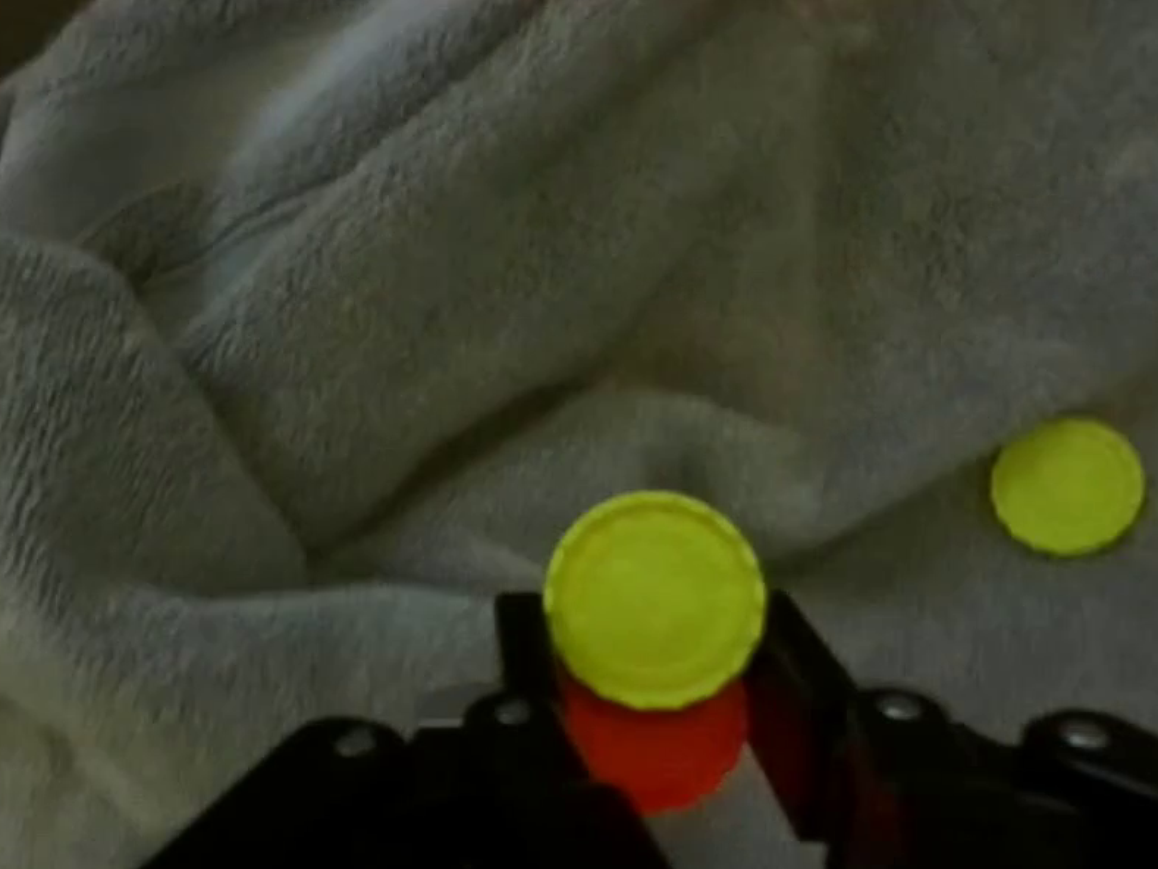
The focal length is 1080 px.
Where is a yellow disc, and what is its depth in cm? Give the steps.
Position in the image: (653, 577)
Opposite edges: (543, 601), (765, 601)
Apparent size = 765 − 543 = 222 px
True size ≈ 3.3 cm
Distance from the camera = focal length × true size / apparent size = 1080 × 3.3 / 222 = 16.1 cm
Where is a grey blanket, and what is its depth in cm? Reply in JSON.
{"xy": [59, 438], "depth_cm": 21.4}
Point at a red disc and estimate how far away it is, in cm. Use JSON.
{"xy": [659, 753], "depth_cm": 16.2}
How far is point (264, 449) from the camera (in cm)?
23.8
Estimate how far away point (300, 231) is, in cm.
22.4
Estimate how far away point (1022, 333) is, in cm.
24.0
